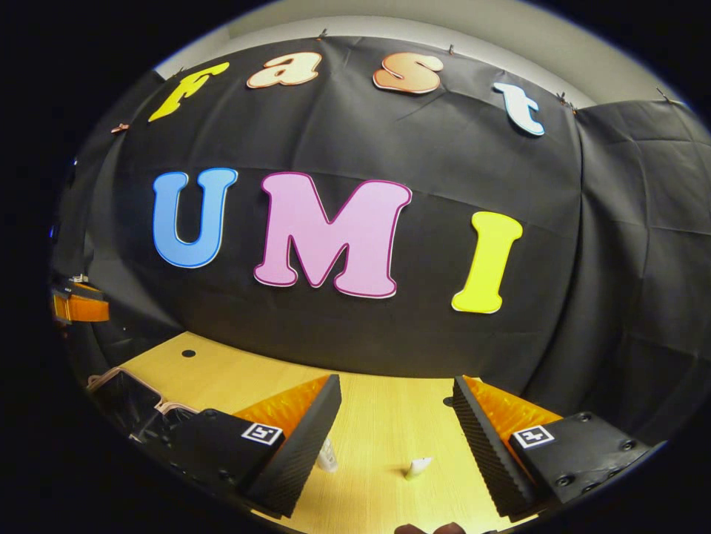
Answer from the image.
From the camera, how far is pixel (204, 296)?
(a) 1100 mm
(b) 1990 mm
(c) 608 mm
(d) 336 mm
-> (c)
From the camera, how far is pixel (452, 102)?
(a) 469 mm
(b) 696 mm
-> (a)
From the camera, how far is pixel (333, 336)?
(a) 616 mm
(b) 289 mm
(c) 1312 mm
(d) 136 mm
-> (a)
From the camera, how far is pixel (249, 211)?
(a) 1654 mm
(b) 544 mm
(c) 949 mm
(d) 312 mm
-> (b)
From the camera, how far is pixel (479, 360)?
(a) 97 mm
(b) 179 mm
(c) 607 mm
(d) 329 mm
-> (c)
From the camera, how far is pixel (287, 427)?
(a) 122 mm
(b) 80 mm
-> (b)
